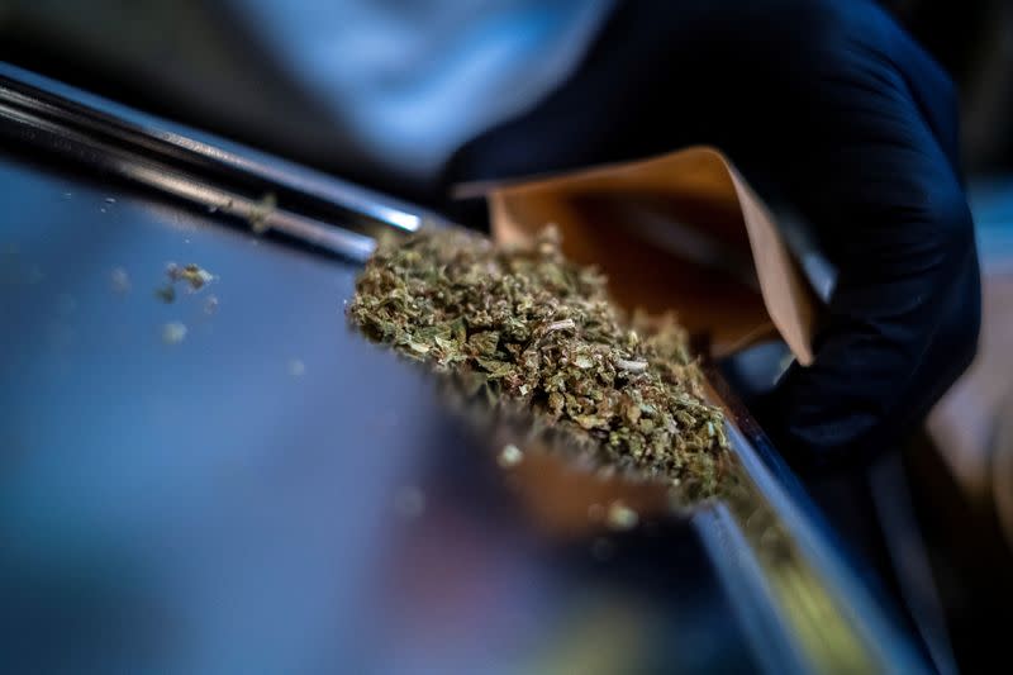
Check whether the distance from the camera to the brown paper bag at <670, 243> is below 0.093 m. no
Would you say the pile of dried cannabis at <546, 346> sits under 0.08 m away from the camera? no
Taking point <550, 503> as the closer one, how much farther is point <248, 4>? A rough figure will do. 0.09 m
Give me the range from the camera to point <604, 127>. A rough figure will do. 0.24 m
How far into the scene is point <405, 580>, counting from the camera? A rough figure will do. 0.14 m
